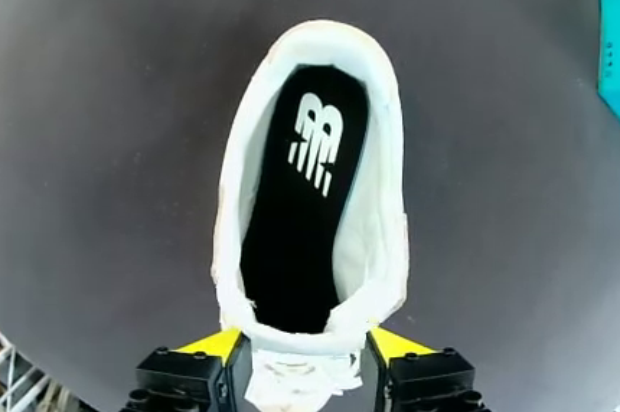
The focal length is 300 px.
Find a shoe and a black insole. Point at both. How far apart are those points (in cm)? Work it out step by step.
Shoe: pixel (310, 232), depth ~ 19.7 cm
Black insole: pixel (317, 131), depth ~ 17.8 cm
Difference in the image plane ~ 6.2 cm
Depth difference = 19.7 - 17.8 = 1.9 cm
Total distance = sqrt(difference in the image plane**2 + depth difference**2) = sqrt(6.2**2 + 1.9**2) = 6.5 cm
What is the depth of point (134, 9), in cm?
19.5
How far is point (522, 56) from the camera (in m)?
0.195
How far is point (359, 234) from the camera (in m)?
0.178
